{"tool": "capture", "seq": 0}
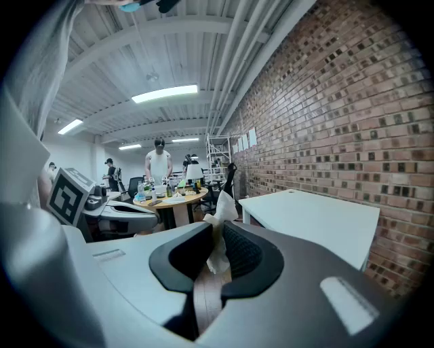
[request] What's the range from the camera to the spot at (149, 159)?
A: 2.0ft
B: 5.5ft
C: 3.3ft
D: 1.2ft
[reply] B: 5.5ft
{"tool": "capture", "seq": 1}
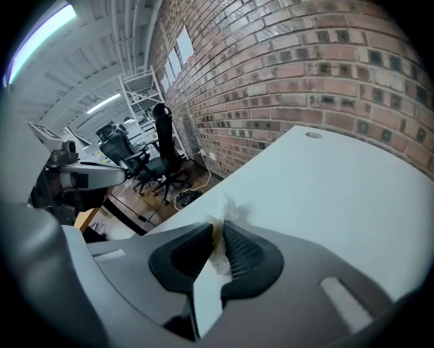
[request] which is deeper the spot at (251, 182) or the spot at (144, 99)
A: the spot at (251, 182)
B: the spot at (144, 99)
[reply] B: the spot at (144, 99)
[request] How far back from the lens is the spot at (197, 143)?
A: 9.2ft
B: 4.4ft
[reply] B: 4.4ft
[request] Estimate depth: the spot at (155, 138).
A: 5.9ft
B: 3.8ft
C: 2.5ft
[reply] A: 5.9ft
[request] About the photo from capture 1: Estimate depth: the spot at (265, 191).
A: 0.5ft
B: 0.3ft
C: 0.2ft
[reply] A: 0.5ft
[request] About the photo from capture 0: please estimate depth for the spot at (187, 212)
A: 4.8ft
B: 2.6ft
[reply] A: 4.8ft
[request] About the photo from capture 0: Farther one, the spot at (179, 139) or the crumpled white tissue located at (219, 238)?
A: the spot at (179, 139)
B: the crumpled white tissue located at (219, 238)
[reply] A: the spot at (179, 139)
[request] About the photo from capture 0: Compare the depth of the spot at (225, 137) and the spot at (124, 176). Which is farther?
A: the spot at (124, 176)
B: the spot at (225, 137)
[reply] A: the spot at (124, 176)
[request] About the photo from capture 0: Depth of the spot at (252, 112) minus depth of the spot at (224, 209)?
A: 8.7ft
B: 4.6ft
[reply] B: 4.6ft
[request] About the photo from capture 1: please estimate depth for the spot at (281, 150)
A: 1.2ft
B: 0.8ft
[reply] B: 0.8ft
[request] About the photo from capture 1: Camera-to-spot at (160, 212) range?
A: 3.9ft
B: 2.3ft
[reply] A: 3.9ft
